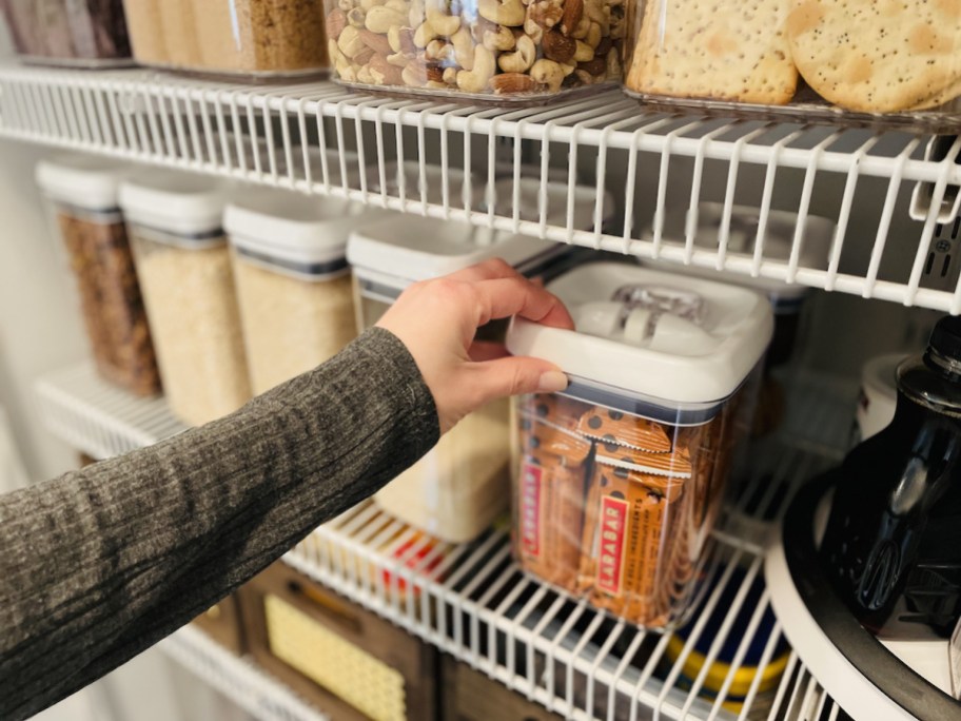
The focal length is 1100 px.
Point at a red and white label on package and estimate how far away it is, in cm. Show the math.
Position in the image: (611, 544)
Edges: (608, 592), (613, 498)
Size in the image = sqrt((613 - 608)^2 + (592 - 498)^2) = 94 px
Actual size ≈ 5.3 cm
Distance from the camera = focal length * actual size / size in the image = 1100 * 5.3 / 94 = 62.0 cm
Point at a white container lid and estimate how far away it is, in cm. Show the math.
Position in the image: (659, 359)
Edges: (509, 332), (766, 347)
Size in the image = sqrt((766 - 509)^2 + (347 - 332)^2) = 257 px
Actual size ≈ 13.8 cm
Distance from the camera = focal length * actual size / size in the image = 1100 * 13.8 / 257 = 59.1 cm
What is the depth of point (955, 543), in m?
0.537
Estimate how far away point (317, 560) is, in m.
0.753
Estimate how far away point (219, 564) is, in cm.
53.4
